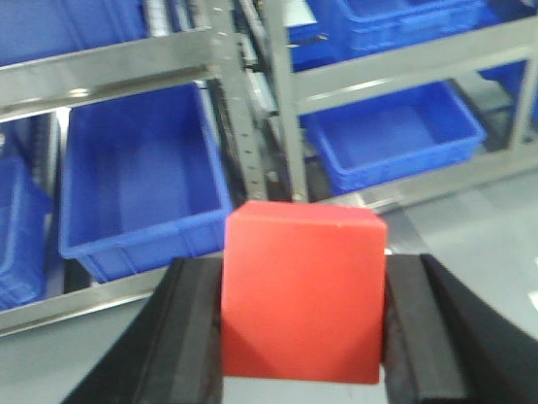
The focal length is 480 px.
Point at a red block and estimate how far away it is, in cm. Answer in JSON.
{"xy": [303, 264], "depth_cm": 9.9}
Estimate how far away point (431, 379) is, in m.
0.08
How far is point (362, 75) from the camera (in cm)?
101.0
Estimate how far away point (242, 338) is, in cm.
10.4
